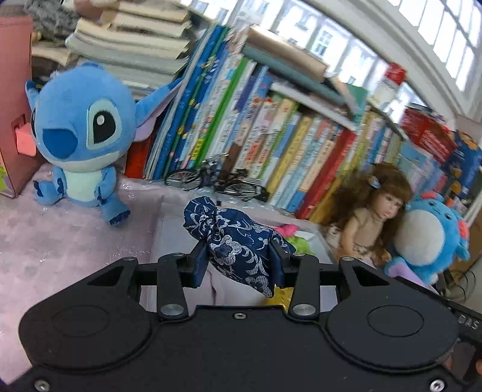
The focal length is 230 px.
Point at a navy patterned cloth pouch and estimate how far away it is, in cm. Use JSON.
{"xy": [236, 241], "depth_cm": 12.8}
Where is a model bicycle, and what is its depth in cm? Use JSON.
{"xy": [235, 184], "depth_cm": 41.9}
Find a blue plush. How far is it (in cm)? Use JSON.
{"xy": [87, 118], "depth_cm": 17.7}
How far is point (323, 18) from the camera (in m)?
0.504
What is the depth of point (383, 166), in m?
0.411
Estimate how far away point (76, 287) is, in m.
0.058
